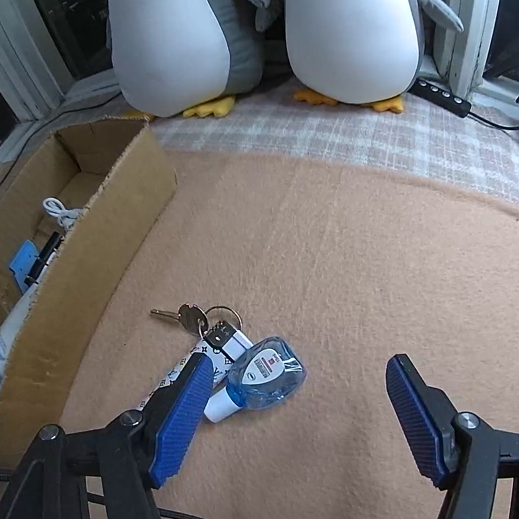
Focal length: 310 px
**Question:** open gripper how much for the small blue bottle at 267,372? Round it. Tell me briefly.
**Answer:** In reality, the small blue bottle at 267,372 is 3cm wide.

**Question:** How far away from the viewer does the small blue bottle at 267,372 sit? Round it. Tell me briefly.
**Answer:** The camera sees the small blue bottle at 267,372 at a depth of 14cm.

